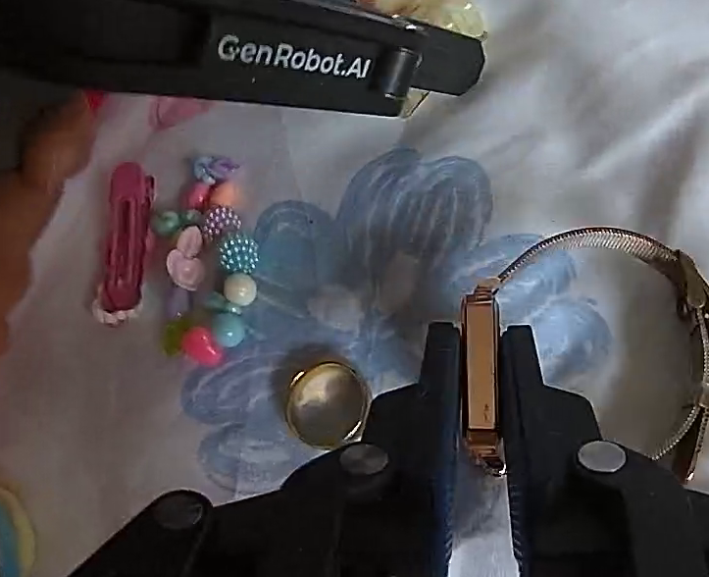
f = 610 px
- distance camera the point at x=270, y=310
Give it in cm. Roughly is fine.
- Approximately 17 centimeters
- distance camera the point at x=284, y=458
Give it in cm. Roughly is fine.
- Approximately 15 centimeters
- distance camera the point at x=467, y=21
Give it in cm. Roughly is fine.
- Approximately 16 centimeters
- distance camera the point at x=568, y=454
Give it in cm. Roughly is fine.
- Approximately 8 centimeters
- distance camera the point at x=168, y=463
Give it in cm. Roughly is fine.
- Approximately 16 centimeters
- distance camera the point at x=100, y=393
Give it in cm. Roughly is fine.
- Approximately 17 centimeters
